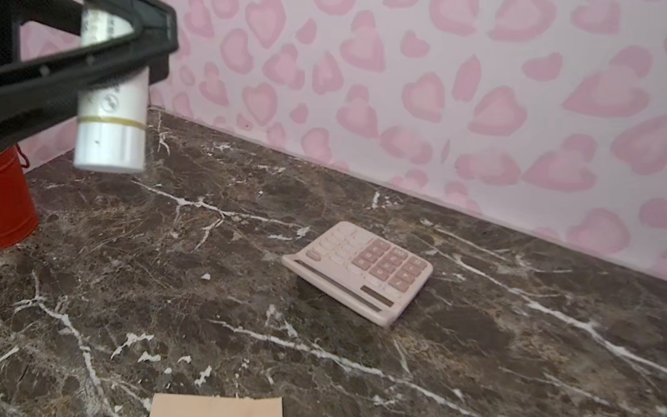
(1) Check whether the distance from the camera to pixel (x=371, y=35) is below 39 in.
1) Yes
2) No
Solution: 1)
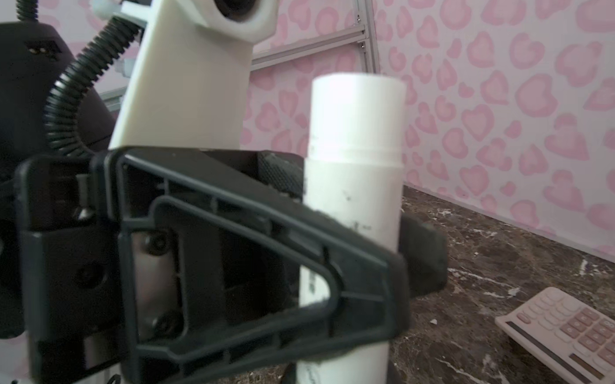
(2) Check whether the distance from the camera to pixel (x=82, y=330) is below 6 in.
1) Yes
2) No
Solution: 1)
